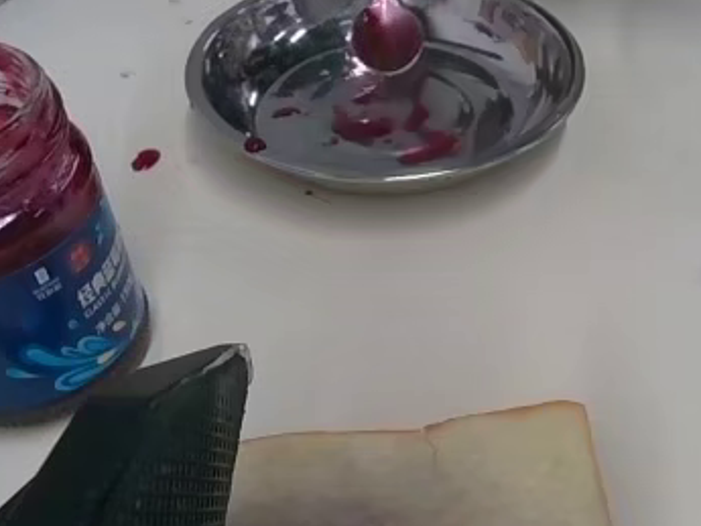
What's the camera's distance to the surface at x=352, y=330?
=> 23.1 centimeters.
What's the length of the vector from the surface at x=543, y=147 to the surface at x=576, y=447?
=> 13.7 centimeters.
Estimate the distance that separates the surface at x=571, y=39 and the surface at x=352, y=330.
=> 14.6 centimeters.
Tell me how much more distant the surface at x=387, y=200 is than the surface at x=576, y=447.
=> 9.0 centimeters.
Estimate how far the surface at x=387, y=200 lies from the surface at x=84, y=238 in the physical scene.
=> 10.8 centimeters.
What's the depth to the surface at x=571, y=39?
=> 29.6 centimeters.
How far away does the surface at x=84, y=238 sit from the point where this was shot?
=> 19.5 centimeters.
Quick one: depth of the surface at x=543, y=147?
=> 28.9 centimeters.
